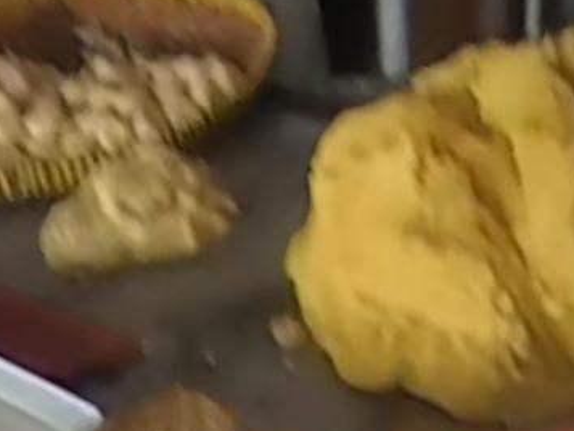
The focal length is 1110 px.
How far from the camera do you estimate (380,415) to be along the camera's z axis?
73.3 centimetres

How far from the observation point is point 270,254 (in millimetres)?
912

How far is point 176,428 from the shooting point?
71.6 centimetres

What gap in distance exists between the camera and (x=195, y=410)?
73.5 centimetres

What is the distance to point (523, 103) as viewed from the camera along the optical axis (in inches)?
30.58

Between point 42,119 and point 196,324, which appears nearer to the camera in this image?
point 196,324

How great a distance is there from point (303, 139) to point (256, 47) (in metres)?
0.363

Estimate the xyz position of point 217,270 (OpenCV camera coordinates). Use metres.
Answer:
(-0.058, 0.046, 0.929)

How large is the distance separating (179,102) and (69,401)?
550mm

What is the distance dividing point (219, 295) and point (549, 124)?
1.097 ft

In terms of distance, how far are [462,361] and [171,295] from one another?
1.023ft

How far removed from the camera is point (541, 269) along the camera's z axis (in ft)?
2.398

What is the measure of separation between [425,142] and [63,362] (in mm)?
343

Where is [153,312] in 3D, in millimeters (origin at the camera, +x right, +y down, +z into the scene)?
(-114, 83, 953)

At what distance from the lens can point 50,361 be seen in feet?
2.941

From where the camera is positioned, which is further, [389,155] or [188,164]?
[188,164]

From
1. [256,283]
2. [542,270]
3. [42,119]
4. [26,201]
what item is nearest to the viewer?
[542,270]

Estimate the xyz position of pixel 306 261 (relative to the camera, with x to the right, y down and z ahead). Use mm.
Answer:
(15, 35, 840)

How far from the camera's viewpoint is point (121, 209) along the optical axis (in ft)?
3.113

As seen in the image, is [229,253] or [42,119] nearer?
[229,253]

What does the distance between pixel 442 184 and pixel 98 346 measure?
31.2cm

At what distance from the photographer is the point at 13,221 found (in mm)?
1048

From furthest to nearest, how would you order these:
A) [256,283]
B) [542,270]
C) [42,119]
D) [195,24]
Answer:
[195,24]
[42,119]
[256,283]
[542,270]
